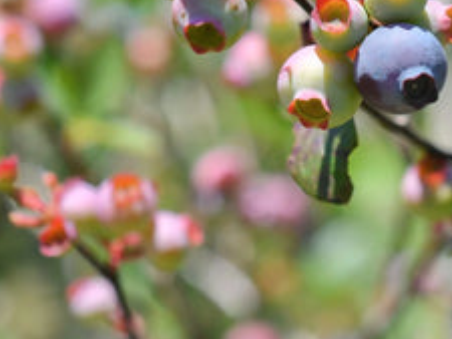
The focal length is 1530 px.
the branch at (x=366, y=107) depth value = 214mm.
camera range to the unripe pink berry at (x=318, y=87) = 205mm.
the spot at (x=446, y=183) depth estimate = 236mm.
